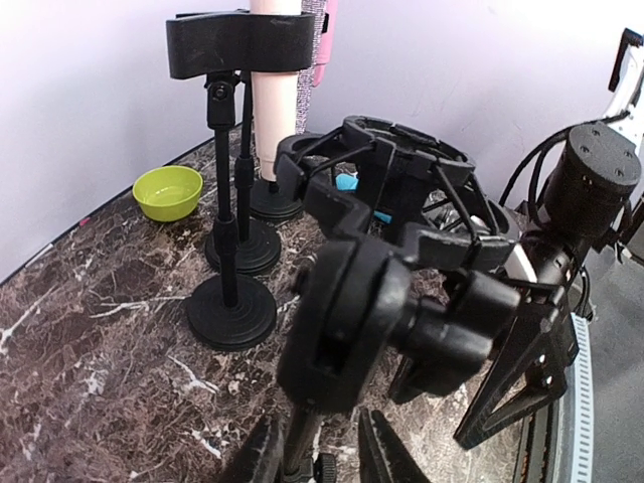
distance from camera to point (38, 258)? 0.412 m or so.
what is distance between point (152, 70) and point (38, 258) I'd say 0.373 m.
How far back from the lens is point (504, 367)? 0.155 m or so.
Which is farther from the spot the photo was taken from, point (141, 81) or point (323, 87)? I'd go with point (323, 87).
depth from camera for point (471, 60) About 0.619 m.
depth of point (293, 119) Depth: 0.249 m.
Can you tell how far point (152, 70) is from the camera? I'd say 0.521 m.
